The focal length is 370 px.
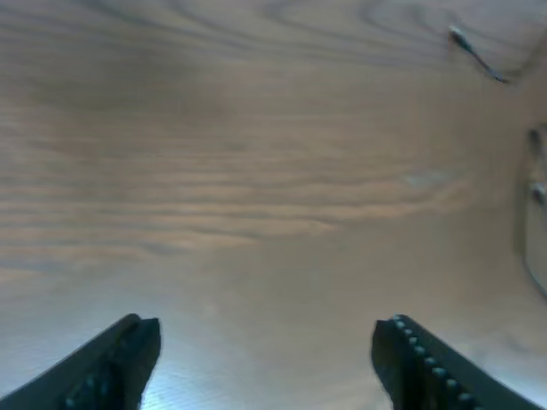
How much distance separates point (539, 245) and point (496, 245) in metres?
0.100

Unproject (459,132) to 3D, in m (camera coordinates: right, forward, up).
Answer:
(0.258, 0.514, 0.100)

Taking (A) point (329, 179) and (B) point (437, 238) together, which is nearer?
(A) point (329, 179)

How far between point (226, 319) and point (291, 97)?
24.1 cm

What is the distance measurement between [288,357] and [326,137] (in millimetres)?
236

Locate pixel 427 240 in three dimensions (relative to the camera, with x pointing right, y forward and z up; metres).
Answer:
(0.191, 0.461, -0.045)

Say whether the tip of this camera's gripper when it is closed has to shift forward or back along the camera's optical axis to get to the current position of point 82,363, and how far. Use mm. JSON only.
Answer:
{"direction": "back", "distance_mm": 29}

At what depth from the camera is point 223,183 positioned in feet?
1.174

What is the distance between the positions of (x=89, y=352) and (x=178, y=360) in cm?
27.2

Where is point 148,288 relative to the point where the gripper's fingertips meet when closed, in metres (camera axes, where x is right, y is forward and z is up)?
(-0.105, 0.221, -0.038)

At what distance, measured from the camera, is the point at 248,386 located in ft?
1.119

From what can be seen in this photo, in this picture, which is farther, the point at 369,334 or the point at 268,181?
the point at 369,334

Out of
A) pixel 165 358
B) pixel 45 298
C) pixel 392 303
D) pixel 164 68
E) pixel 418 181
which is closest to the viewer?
pixel 45 298

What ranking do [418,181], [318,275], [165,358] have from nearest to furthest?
[165,358]
[318,275]
[418,181]

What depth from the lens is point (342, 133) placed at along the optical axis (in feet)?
1.403

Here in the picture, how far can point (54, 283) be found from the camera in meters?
0.286

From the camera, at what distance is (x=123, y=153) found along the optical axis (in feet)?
1.057

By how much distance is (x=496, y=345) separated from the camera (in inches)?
19.24

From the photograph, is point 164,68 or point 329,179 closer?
point 164,68

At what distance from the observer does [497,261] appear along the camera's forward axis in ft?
1.678

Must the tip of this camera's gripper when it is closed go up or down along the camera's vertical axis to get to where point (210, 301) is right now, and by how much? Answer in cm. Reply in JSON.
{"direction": "down", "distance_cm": 5.4}

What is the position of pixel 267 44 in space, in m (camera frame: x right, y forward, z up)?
(-0.007, 0.401, 0.174)

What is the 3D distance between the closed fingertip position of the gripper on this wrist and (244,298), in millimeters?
263

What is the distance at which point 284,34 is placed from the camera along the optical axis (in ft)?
1.354

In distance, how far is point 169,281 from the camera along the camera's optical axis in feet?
1.062

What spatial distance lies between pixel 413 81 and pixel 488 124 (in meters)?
0.150

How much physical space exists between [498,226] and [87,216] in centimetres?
52.0
